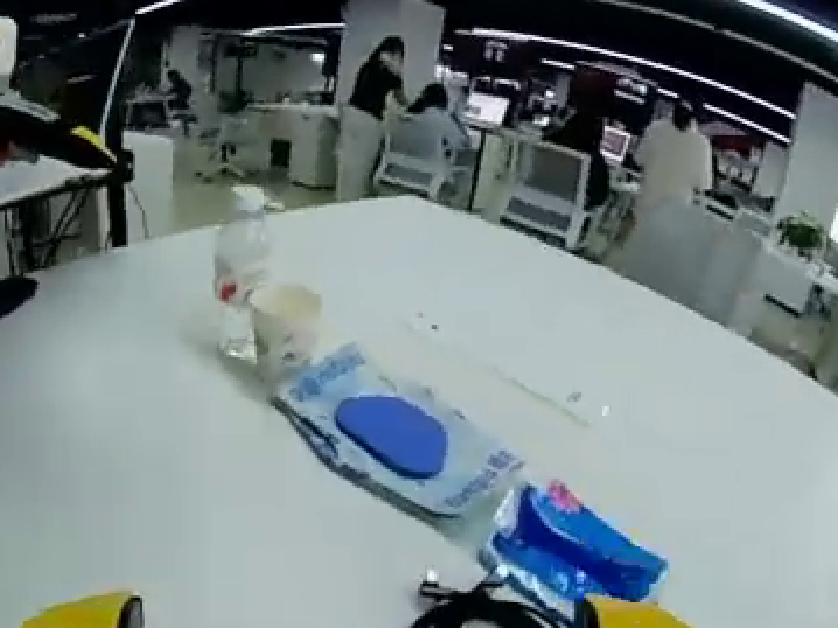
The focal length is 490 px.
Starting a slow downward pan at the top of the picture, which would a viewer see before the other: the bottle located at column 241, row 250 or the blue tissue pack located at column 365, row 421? the bottle
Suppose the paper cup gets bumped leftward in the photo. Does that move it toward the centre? no
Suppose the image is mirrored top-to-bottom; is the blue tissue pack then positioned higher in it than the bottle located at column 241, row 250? yes
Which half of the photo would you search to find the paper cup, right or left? left
